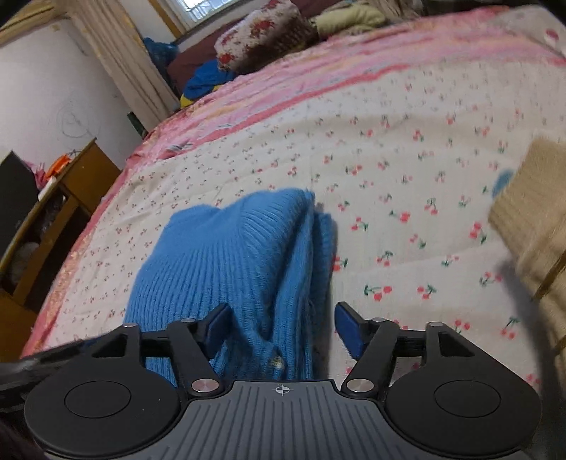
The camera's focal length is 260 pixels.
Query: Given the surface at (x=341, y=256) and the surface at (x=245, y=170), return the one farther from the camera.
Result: the surface at (x=245, y=170)
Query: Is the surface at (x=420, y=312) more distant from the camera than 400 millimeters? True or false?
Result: false
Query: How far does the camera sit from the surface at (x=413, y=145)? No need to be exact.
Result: 255 millimeters
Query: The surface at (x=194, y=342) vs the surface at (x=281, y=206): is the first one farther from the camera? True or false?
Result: false
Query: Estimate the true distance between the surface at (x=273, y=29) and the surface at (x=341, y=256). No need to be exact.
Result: 1558 millimeters
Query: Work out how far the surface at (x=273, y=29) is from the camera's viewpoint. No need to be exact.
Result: 1146 millimeters
